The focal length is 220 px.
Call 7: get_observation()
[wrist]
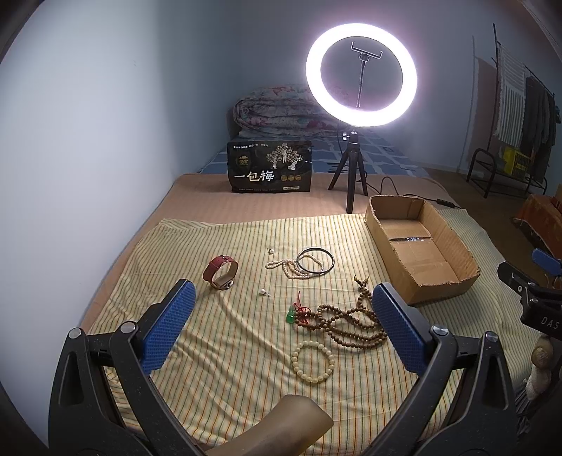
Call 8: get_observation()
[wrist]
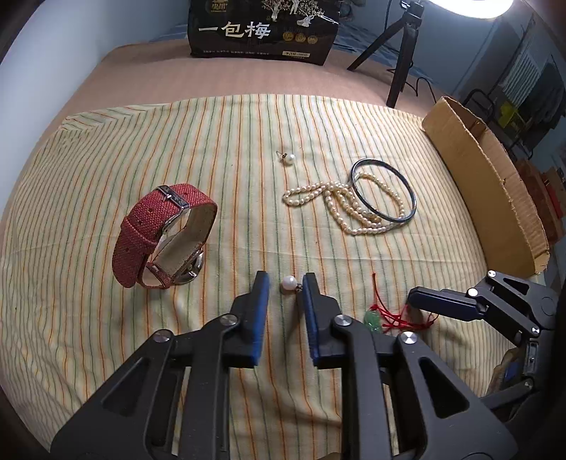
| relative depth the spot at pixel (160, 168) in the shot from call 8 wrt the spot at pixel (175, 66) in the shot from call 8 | -89 mm |
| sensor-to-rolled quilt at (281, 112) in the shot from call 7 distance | 1147 mm |
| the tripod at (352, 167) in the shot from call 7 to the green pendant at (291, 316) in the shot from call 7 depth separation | 211 mm |
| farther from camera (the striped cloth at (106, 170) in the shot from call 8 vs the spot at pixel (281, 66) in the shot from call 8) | the spot at pixel (281, 66) in the shot from call 8 |
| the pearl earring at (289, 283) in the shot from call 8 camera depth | 126 mm |
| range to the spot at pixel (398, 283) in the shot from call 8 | 138 mm |
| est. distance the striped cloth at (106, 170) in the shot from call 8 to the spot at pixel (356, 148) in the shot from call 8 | 230 mm |
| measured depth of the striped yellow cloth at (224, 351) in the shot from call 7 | 256 mm |
